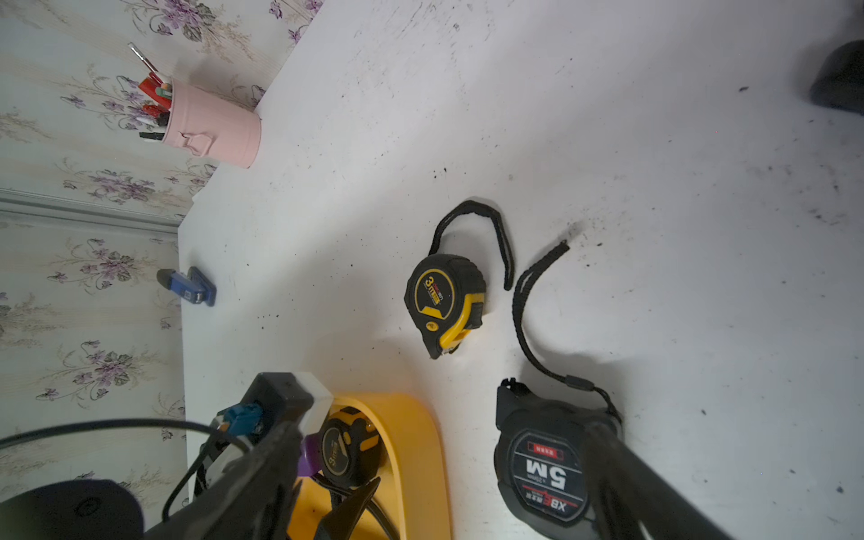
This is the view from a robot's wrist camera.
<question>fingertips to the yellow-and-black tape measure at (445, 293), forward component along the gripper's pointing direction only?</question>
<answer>129 mm</answer>
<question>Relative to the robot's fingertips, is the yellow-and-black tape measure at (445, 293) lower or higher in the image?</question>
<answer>higher</answer>
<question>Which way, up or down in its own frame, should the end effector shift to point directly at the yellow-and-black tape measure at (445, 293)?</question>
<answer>down</answer>
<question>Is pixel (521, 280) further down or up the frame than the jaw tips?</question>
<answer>up</answer>
